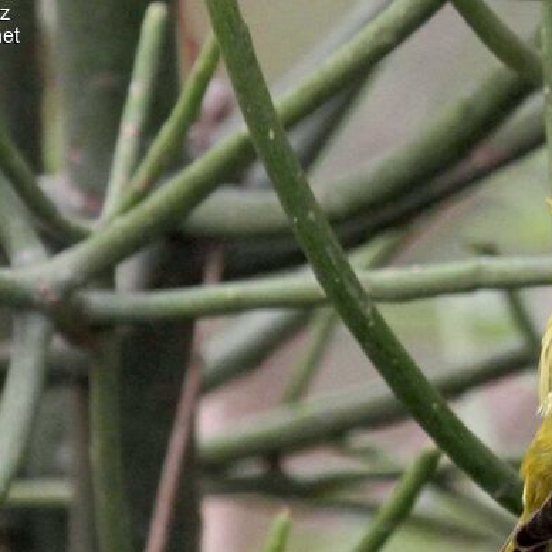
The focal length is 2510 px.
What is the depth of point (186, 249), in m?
0.593
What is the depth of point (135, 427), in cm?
60.1
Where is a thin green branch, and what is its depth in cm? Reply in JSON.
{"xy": [314, 291], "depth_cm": 49.1}
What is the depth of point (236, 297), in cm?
49.9
